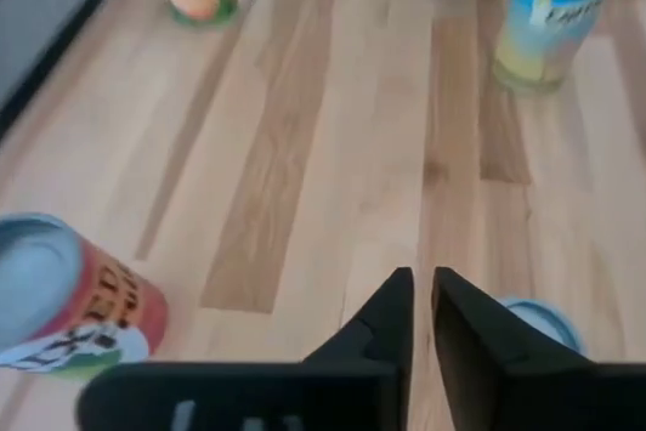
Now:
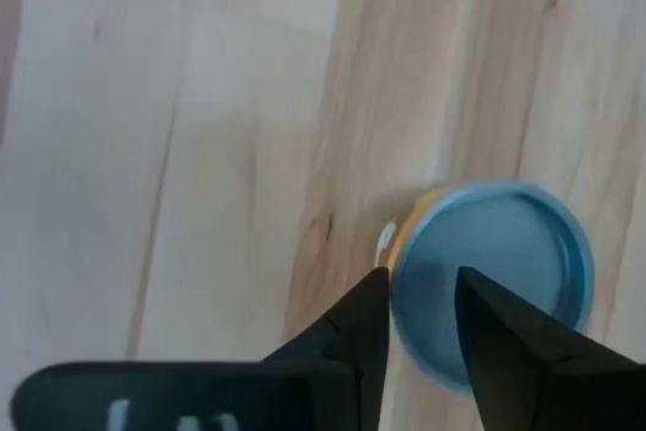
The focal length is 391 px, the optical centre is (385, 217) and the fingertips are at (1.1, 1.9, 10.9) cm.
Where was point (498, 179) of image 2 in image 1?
[521, 295]
